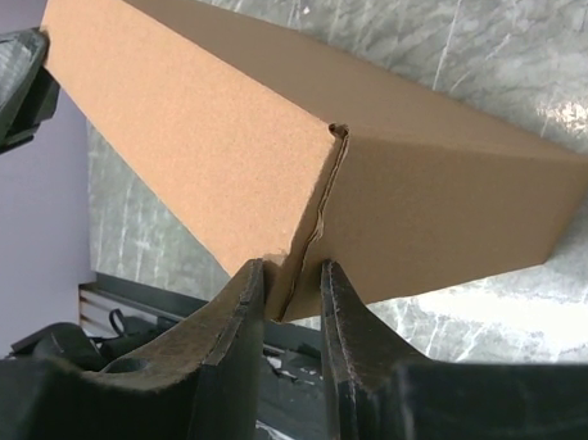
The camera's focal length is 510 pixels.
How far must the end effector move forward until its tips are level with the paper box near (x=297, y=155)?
0.016 m
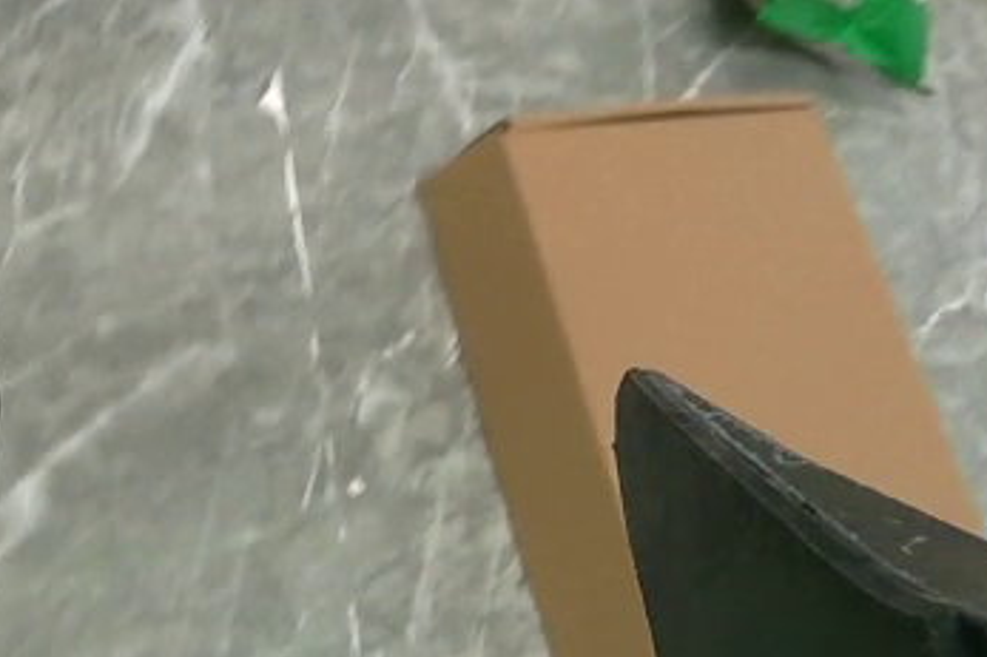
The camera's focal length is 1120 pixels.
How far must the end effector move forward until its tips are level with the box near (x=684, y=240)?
0.211 m
